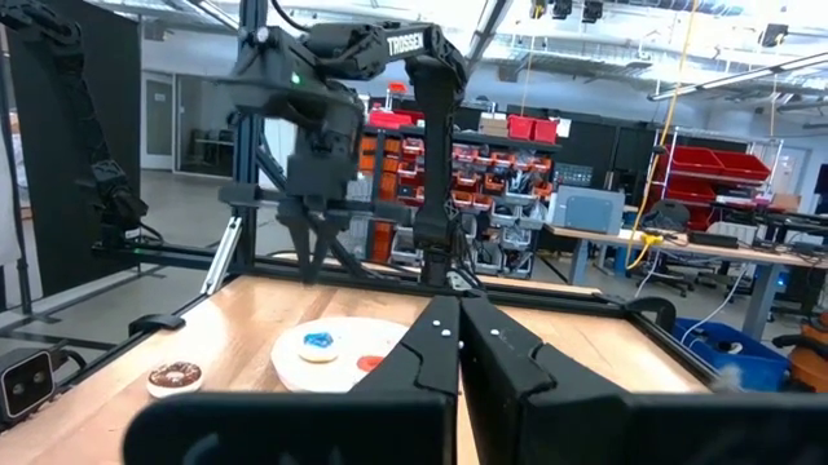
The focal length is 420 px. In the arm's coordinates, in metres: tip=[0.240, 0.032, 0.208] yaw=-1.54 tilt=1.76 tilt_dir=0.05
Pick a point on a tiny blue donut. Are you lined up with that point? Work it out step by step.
Tiny blue donut: at (318, 342)
Where the gripper would land if lowered vertically: below the image
Offset right in the image ≈ -0.111 m
Offset up in the image ≈ 0.376 m
Image right, in the arm's axes = (cos(yaw), sin(yaw)) = (cos(-1.54), sin(-1.54)) = (0.031, -1.000)
Image up, in the arm's axes = (-sin(yaw), cos(yaw)) = (1.000, 0.031)
Move = offset right × image right + offset up × image up = -0.111 × (0.031, -1.000) + 0.376 × (1.000, 0.031) = (0.373, 0.123) m
New position = tip + move = (0.240, 0.032) + (0.373, 0.123) = (0.613, 0.155) m
Distance to move = √(0.373² + 0.123²) = 0.393 m
Lined up (within 0.02 m)? 0.393 ≥ 0.02, so no
